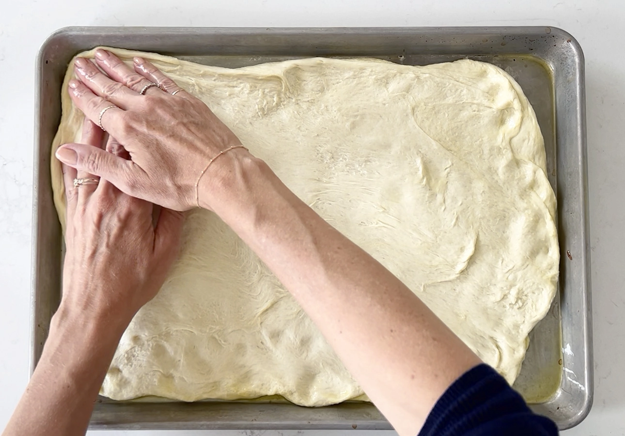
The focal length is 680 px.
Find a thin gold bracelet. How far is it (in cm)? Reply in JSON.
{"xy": [209, 165], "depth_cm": 49.6}
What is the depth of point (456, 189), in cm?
57.8
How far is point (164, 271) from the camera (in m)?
0.544
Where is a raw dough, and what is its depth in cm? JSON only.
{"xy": [370, 187], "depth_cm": 57.4}
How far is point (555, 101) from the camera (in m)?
0.615
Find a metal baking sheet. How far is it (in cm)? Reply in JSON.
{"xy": [406, 45], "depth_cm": 59.9}
